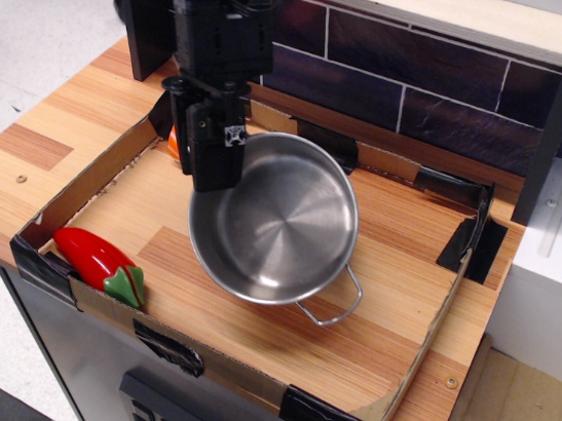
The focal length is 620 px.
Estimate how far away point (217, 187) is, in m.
0.35
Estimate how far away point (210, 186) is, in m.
0.35
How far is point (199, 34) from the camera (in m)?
0.32
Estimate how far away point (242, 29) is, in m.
0.33
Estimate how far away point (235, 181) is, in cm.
35.2
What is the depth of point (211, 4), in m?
0.31
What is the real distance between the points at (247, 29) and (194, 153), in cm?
7.1
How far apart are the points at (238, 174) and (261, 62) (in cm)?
6.2
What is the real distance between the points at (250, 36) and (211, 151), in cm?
6.5
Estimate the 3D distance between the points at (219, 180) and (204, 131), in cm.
3.5
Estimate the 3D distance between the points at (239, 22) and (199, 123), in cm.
5.7
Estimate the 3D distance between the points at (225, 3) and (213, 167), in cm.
8.7
